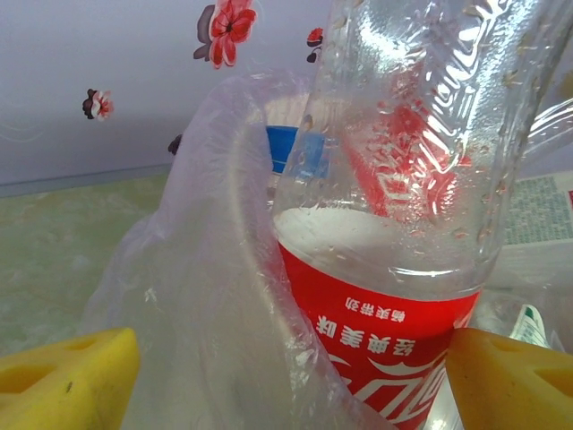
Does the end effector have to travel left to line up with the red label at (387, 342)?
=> nope
